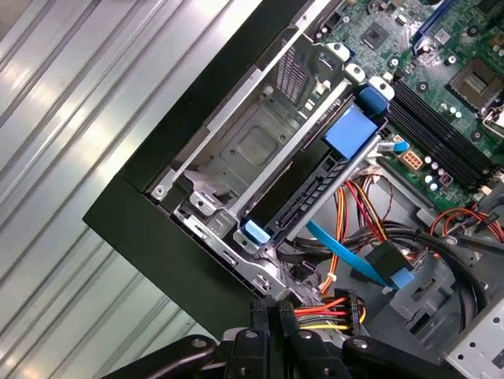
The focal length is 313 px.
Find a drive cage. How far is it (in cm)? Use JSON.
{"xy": [244, 149], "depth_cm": 34.1}
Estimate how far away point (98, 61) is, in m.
0.349
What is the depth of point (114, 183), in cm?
17.6
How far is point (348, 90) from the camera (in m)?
0.188
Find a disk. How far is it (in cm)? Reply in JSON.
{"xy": [311, 189], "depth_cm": 19.4}
